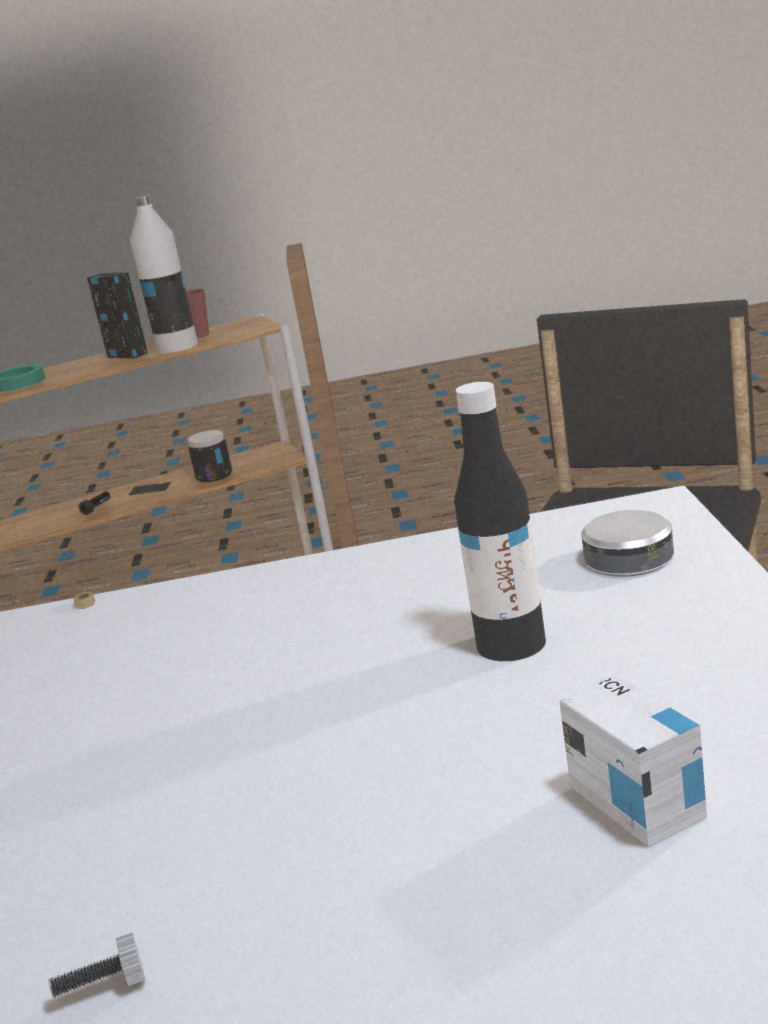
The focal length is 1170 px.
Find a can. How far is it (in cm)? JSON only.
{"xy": [627, 543], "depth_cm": 108.2}
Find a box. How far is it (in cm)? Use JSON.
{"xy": [634, 759], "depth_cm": 71.9}
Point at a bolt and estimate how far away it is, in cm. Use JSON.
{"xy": [103, 968], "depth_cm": 69.3}
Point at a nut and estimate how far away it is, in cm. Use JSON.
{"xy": [84, 600], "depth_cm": 123.4}
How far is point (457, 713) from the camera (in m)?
0.922
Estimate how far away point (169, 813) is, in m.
0.860
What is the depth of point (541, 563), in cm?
115.3
